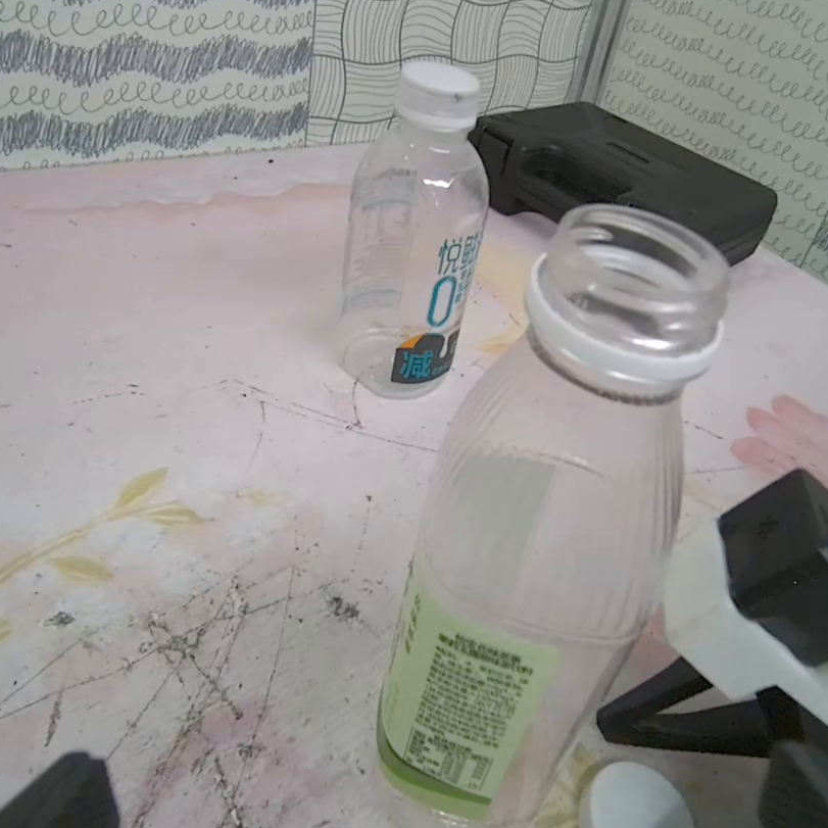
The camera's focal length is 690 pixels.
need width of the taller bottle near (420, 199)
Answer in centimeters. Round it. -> That'd be about 7 centimeters.
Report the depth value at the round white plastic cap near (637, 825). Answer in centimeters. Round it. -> The depth is 25 centimeters.
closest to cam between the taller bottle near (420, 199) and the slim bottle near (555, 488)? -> Closer: the slim bottle
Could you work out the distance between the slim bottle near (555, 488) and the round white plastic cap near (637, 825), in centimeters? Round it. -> Estimated: 17 centimeters.
